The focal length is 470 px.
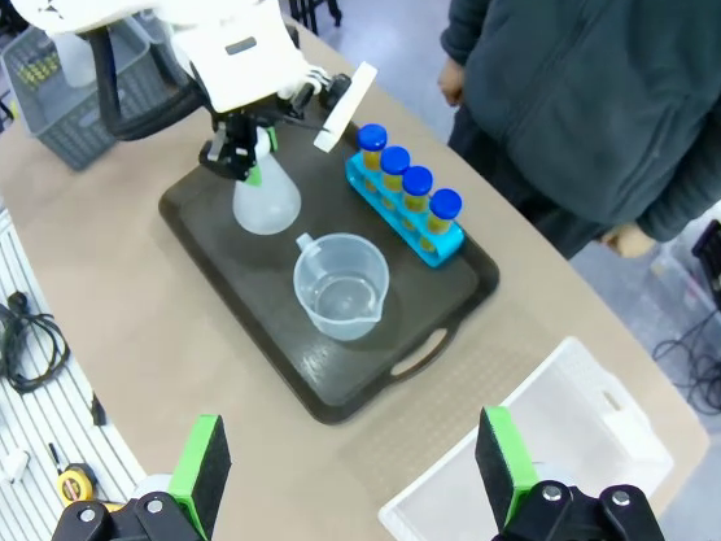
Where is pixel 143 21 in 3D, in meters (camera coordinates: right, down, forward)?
(-0.412, -0.484, 0.752)

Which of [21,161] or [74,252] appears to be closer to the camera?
[74,252]

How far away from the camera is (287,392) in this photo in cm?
54.6

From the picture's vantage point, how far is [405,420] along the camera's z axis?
1.745 ft

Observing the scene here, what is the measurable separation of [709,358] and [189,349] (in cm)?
175.4

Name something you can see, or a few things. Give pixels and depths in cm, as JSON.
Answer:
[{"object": "rack", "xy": [405, 223], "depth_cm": 58.4}]

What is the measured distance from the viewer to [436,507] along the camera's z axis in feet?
1.640

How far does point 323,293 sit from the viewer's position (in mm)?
564

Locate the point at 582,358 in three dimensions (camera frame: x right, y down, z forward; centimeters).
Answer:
(24.9, 9.6, 48.1)

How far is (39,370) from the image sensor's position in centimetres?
68.7

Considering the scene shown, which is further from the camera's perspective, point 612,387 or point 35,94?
point 35,94

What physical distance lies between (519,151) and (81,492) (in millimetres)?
836

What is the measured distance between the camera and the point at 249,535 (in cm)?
48.6

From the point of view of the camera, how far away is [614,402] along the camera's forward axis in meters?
0.478

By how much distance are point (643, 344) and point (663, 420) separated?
3.605 feet

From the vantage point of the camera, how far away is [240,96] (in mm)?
308

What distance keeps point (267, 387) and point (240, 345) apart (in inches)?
2.47

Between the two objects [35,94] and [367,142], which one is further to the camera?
[35,94]
